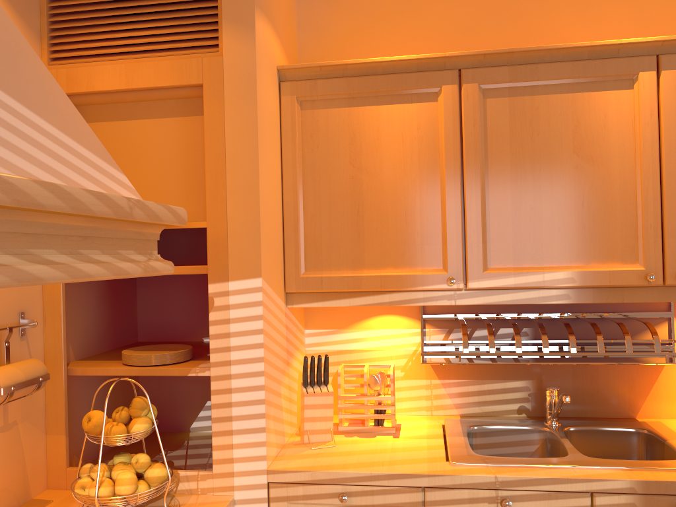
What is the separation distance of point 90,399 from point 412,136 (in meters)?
1.44

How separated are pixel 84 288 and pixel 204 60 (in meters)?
0.90

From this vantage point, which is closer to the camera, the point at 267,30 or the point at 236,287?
the point at 236,287

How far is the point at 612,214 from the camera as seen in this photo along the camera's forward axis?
183 centimetres

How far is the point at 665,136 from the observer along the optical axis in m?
1.80

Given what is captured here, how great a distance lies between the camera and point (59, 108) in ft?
3.24

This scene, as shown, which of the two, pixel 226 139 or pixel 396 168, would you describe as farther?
pixel 396 168

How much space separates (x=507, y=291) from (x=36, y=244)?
1474mm

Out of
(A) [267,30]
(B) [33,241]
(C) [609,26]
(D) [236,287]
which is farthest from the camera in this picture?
(C) [609,26]

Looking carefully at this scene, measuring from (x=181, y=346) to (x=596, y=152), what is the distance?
58.7 inches

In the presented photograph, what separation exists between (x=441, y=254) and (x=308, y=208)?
1.54 feet

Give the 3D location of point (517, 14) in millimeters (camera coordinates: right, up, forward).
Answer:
(669, 891, 2185)

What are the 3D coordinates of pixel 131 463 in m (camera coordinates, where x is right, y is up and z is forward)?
(-0.55, -0.56, 1.57)

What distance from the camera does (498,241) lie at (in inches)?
74.0

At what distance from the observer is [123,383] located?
2276 millimetres

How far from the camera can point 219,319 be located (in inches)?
68.0

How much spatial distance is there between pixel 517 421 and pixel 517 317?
0.37 m

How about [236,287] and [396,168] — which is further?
[396,168]

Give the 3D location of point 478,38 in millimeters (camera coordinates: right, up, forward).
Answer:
(531, 809, 2205)

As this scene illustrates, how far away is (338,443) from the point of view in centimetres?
192

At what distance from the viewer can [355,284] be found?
194cm

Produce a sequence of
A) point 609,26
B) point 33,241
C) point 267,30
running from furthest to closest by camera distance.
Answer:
point 609,26 → point 267,30 → point 33,241

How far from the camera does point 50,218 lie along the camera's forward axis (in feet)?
2.61
